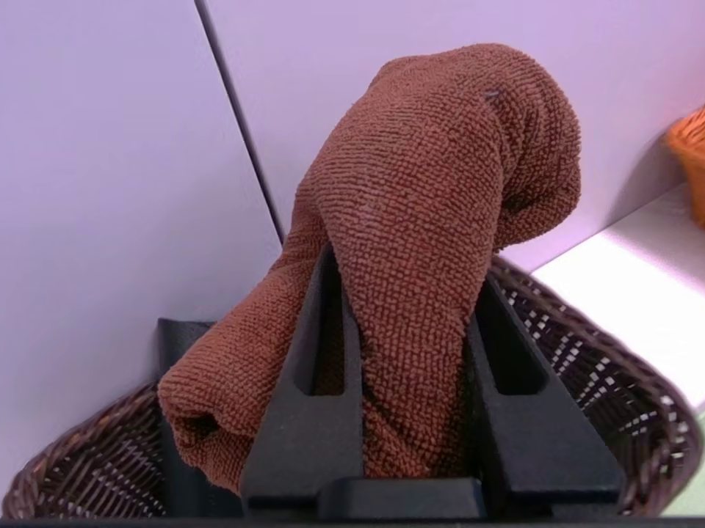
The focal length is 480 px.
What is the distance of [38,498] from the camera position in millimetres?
229

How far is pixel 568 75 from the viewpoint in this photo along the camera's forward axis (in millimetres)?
310

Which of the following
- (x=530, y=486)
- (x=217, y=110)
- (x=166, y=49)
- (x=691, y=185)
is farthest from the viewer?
(x=691, y=185)

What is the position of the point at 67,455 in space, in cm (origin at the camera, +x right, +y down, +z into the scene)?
(-14.8, 10.0, 24.5)

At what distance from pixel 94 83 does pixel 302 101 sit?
0.09 meters

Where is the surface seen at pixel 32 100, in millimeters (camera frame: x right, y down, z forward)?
(-118, -60, 174)

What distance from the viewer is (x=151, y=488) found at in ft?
0.93

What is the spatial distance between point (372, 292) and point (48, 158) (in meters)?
0.16

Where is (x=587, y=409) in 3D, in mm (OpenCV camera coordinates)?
(130, 81, 259)

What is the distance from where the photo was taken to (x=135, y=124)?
0.20 m

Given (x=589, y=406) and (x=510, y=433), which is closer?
(x=510, y=433)

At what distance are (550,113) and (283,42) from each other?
137mm

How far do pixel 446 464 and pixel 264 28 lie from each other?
0.18 meters

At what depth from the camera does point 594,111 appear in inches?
13.51

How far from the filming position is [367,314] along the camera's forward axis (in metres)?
0.10

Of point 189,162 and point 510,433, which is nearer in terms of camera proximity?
point 510,433

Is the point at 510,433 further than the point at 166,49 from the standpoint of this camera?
No

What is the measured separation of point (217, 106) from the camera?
209mm

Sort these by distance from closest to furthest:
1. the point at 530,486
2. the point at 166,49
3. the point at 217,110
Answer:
the point at 530,486
the point at 166,49
the point at 217,110

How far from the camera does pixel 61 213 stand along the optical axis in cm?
20.1

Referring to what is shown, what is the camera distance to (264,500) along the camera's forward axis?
69mm

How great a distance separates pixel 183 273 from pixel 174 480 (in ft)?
0.33

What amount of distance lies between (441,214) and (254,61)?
5.75 inches
